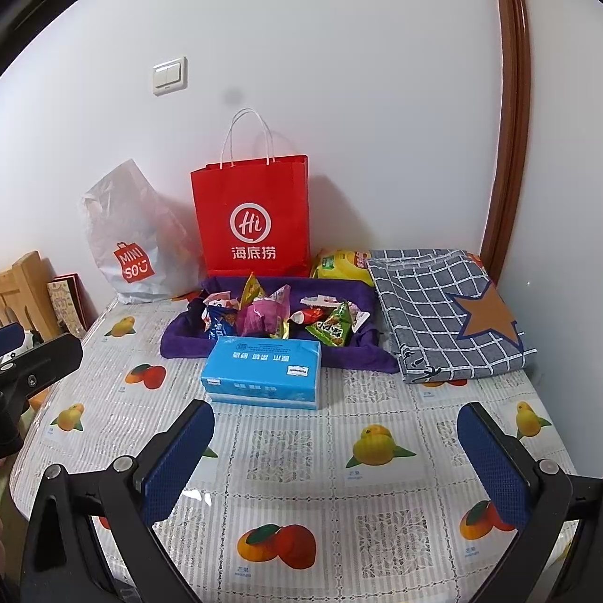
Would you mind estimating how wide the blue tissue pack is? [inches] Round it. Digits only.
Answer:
4
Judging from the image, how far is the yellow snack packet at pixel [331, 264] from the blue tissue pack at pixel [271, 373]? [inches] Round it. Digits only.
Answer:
13
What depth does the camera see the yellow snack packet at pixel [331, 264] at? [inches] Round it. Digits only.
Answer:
24
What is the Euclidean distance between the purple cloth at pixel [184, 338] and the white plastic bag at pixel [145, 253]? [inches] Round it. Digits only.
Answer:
9
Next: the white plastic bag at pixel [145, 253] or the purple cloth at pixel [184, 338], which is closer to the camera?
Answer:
purple cloth
